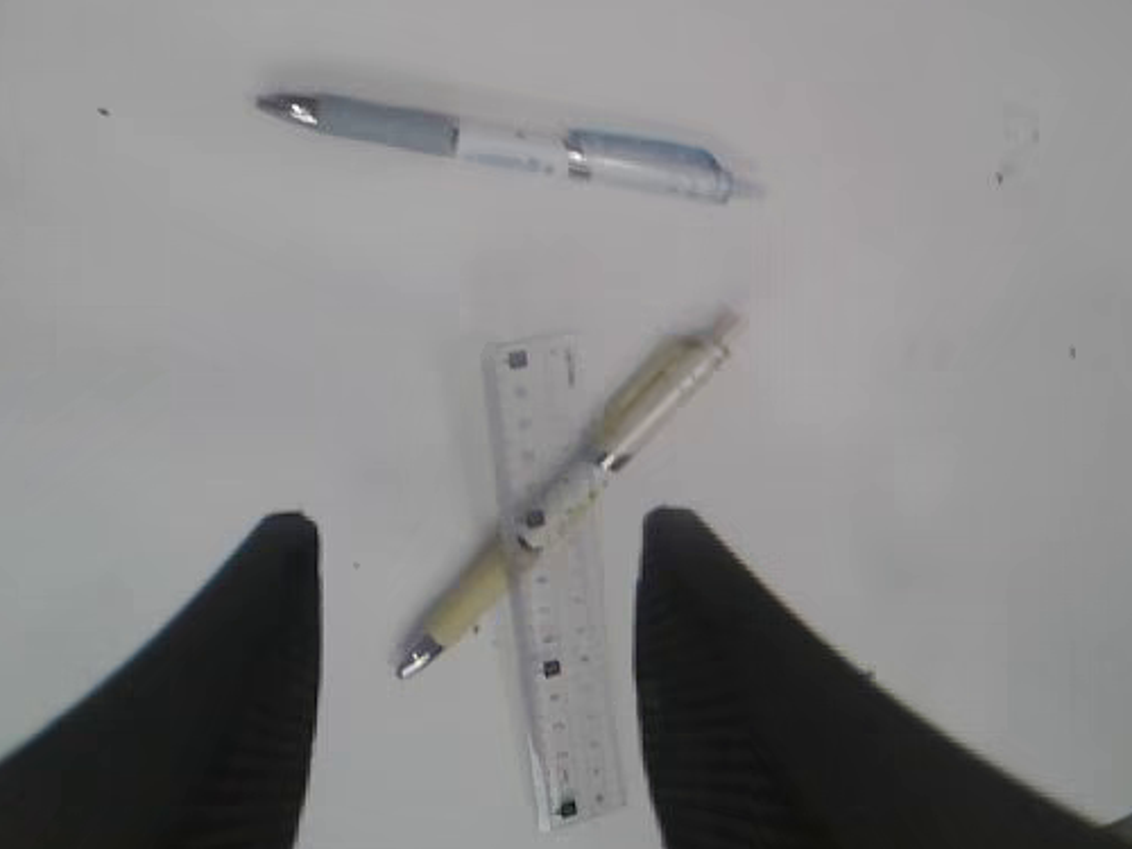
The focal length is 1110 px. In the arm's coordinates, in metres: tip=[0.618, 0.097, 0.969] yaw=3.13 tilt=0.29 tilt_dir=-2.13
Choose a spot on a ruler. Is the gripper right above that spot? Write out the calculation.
Ruler: at (533, 374)
Spot straight below the gripper: (362, 321)
Offset right in the picture ≈ 0.048 m
Offset up in the picture ≈ -0.014 m
Picture right, in the arm's axes = (cos(yaw), sin(yaw)) = (cos(3.13), sin(3.13)) = (-1.000, 0.012)
Picture up, in the arm's axes = (-sin(yaw), cos(yaw)) = (-0.012, -1.000)
Move = offset right × picture right + offset up × picture up = 0.048 × (-1.000, 0.012) + (-0.014) × (-0.012, -1.000) = (-0.048, 0.015) m
New position = tip + move = (0.618, 0.097) + (-0.048, 0.015) = (0.570, 0.112) m
Distance to move = √((-0.048)² + 0.015²) = 0.050 m
Lined up (within 0.02 m)? 0.050 ≥ 0.02, so no
